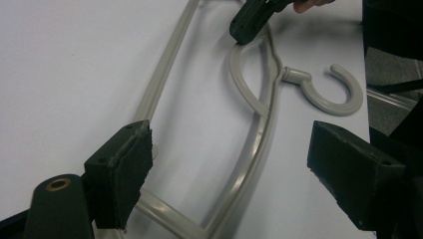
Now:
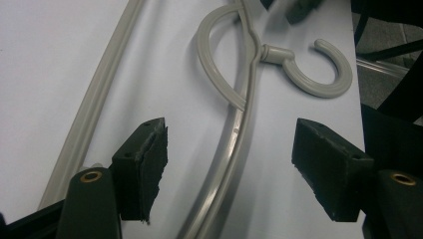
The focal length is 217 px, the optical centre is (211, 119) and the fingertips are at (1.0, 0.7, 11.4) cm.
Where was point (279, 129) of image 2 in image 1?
[296, 137]
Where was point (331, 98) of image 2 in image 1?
[343, 116]
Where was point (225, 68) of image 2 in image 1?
[252, 84]
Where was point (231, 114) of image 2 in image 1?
[256, 121]
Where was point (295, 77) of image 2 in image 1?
[311, 96]
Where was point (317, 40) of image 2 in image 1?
[333, 65]
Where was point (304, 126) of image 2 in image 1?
[323, 129]
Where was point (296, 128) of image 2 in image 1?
[313, 133]
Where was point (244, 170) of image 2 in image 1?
[264, 169]
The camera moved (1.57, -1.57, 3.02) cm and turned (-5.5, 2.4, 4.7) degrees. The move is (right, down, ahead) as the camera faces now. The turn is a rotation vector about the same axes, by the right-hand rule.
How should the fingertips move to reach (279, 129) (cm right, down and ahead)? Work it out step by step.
Match in image 1: (296, 137)
Lens distortion: small
Corrected for the turn = (296, 137) rotated by (5.5, -2.4, -4.7) degrees = (286, 110)
Disparity in y = 110 - 129 = -19 px
Pixels from centre = 110 - 119 = -9 px
Depth = (focal length · move down - pixels from centre · move ahead) / disparity = (217 · (-1.57) - (-9) · 3.02) / (-19) = (-340.69 - (-27.18)) / (-19) = -313.51 / (-19) = 16.5 cm
Right of the camera = (x - centre x) · depth / focal length = (279 - 211) · 16.5 / 217 = 5.2 cm
Down from the camera = (y - centre y) · depth / focal length = (129 - 119) · 16.5 / 217 = 0.8 cm
From the fingertips = (right, down, depth) - fingertips = (5.2, 0.8, 16.5) - (1.0, 0.7, 11.4) = (4.2, 0.1, 5.1) cm
Between the fingers? no
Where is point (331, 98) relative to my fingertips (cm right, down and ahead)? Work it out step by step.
Match in image 1: (343, 116)
Lens distortion: small
Corrected for the turn = (343, 116) rotated by (5.5, -2.4, -4.7) degrees = (330, 85)
Disparity in y = 85 - 98 = -13 px
Pixels from centre = 85 - 119 = -34 px
Depth = (focal length · move down - pixels from centre · move ahead) / disparity = (217 · (-1.57) - (-34) · 3.02) / (-13) = (-340.69 - (-102.68)) / (-13) = -238.01 / (-13) = 18.3 cm
Right of the camera = (x - centre x) · depth / focal length = (331 - 211) · 18.3 / 217 = 10.1 cm
Down from the camera = (y - centre y) · depth / focal length = (98 - 119) · 18.3 / 217 = -1.8 cm
From the fingertips = (right, down, depth) - fingertips = (10.1, -1.8, 18.3) - (1.0, 0.7, 11.4) = (9.1, -2.5, 6.9) cm
Between the fingers? no
